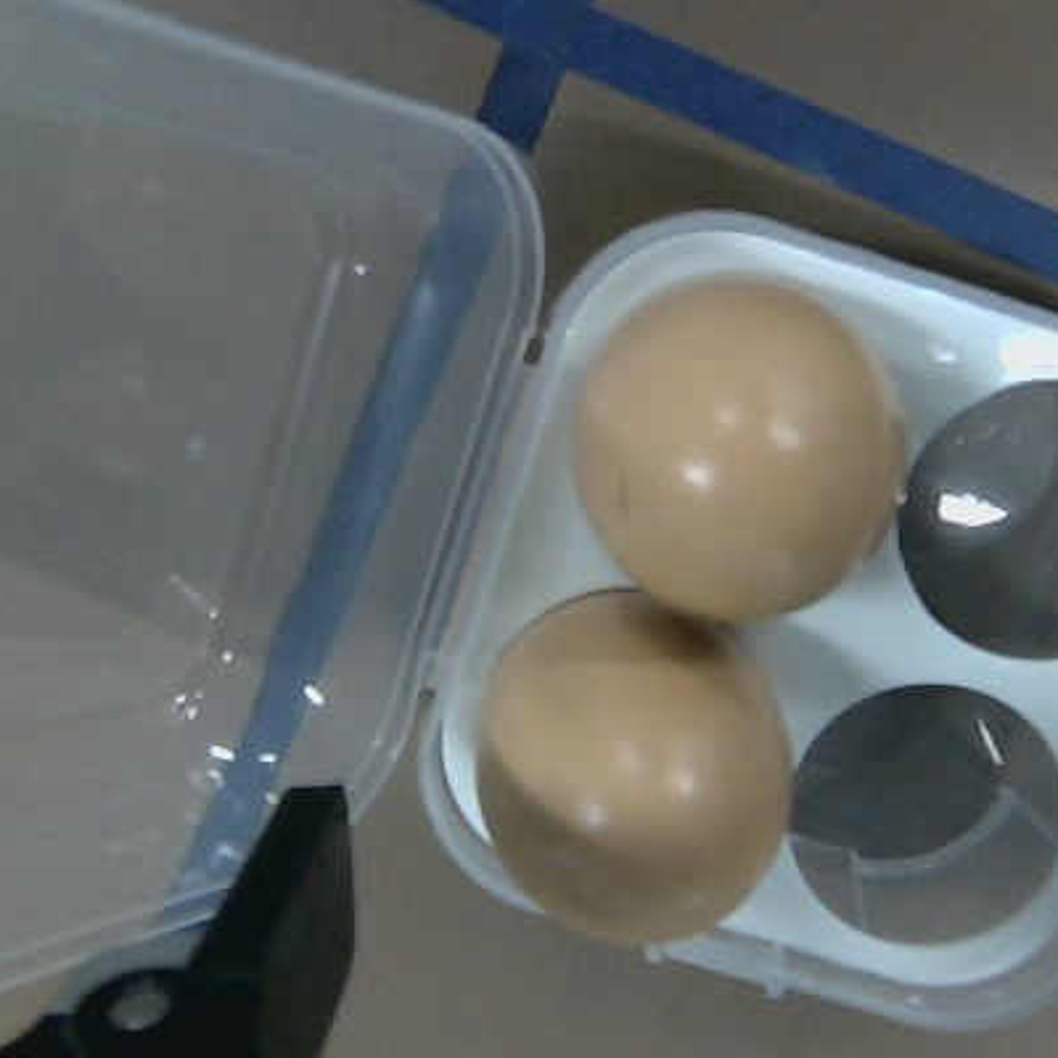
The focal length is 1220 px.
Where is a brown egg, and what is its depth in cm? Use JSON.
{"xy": [636, 760], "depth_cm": 14.5}
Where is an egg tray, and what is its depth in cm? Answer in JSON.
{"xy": [1024, 649], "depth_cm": 17.4}
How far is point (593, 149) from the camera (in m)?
0.19
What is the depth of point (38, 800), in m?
0.21
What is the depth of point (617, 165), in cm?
18.9
